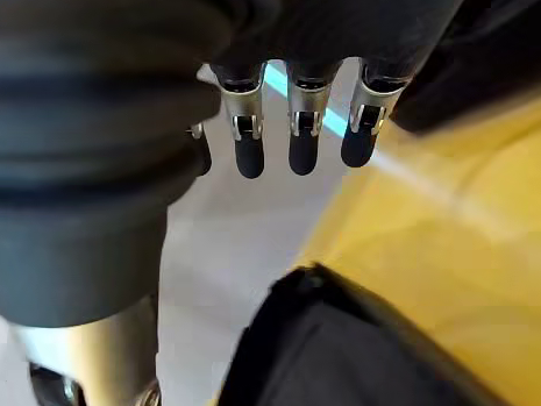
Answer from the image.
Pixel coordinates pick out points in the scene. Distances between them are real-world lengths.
The distance of the point at (12, 69) from the point at (154, 261) is about 3.4 centimetres.
Of the point at (154, 261) and the point at (534, 186), the more distant from the viewpoint is the point at (534, 186).
Measured in 3D, the distance from the point at (267, 25) to the point at (260, 26) is 0.2 centimetres.
Straight-line distance, the point at (364, 116) to the point at (534, 186): 9.1 centimetres.
The estimated depth of the point at (360, 370) from the camera is 17.5 centimetres.
